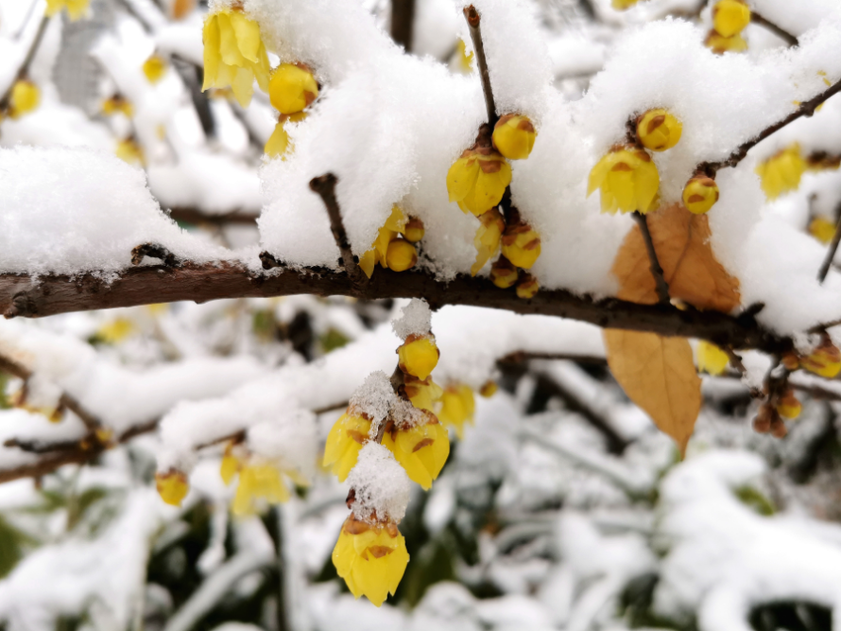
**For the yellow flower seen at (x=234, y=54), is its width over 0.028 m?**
No.

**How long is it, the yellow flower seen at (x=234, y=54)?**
Estimated 0.025 m.

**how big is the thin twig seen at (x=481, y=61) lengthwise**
0.027 m, roughly.

